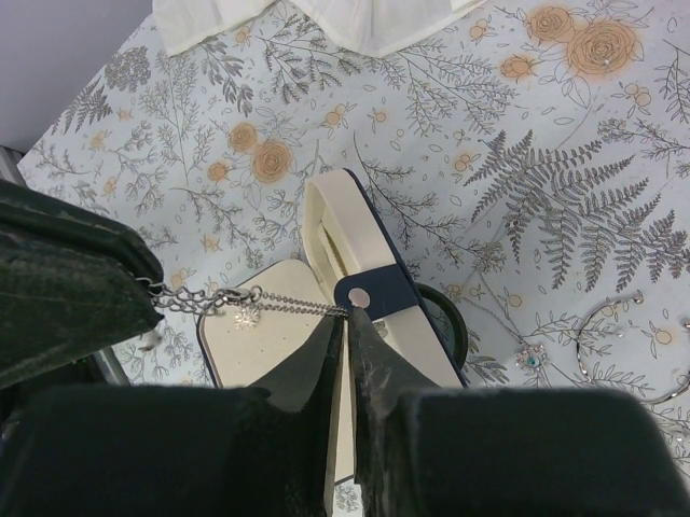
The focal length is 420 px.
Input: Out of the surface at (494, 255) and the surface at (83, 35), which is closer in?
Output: the surface at (494, 255)
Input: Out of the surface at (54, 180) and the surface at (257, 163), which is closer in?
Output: the surface at (257, 163)
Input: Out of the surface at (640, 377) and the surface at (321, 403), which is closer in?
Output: the surface at (321, 403)
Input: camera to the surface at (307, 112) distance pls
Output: roughly 36.5 cm
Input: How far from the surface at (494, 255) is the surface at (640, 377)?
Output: roughly 11.6 cm
